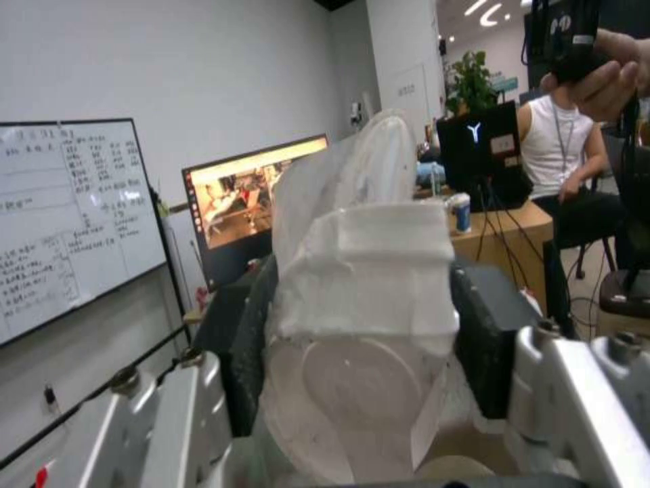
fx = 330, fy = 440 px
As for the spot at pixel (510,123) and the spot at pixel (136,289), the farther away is the spot at pixel (136,289).
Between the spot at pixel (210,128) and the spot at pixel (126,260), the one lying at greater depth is the spot at pixel (210,128).
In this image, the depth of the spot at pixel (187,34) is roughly 3.17 m.
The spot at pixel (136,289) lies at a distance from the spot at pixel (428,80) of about 4.70 m.
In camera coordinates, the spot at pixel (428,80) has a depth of 5.25 m.
